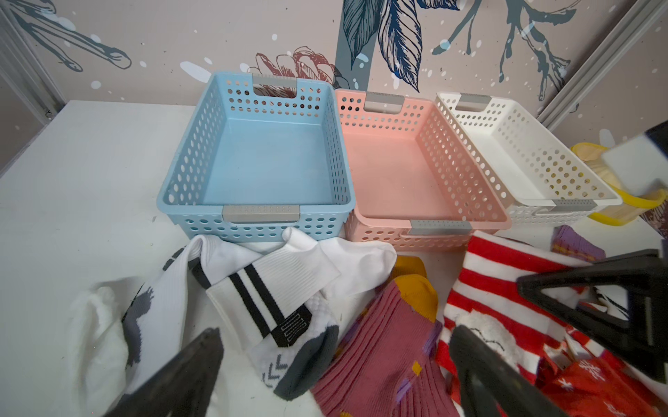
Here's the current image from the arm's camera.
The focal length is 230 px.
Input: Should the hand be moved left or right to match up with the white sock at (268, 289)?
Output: left
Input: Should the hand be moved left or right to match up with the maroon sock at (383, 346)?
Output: right
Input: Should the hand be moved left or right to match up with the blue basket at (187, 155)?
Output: left
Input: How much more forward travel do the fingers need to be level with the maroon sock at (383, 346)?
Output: approximately 3.6 inches
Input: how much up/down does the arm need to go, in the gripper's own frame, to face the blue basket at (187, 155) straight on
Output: up: 0.2 inches
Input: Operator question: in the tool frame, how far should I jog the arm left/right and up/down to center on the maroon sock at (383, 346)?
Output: right: 2.1 inches and down: 5.8 inches
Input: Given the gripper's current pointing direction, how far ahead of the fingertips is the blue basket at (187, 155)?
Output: approximately 9.0 inches
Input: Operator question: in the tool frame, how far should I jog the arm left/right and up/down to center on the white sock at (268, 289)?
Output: left: 2.8 inches and down: 4.4 inches
